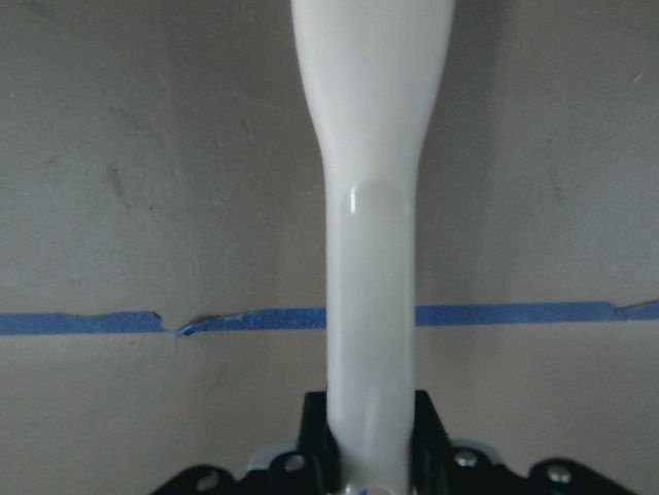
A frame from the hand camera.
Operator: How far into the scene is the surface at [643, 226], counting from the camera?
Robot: Its depth is about 19.1 cm.
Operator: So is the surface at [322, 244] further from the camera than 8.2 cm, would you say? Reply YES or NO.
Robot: YES.
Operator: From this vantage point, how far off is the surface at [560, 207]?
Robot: Estimated at 18.5 cm.
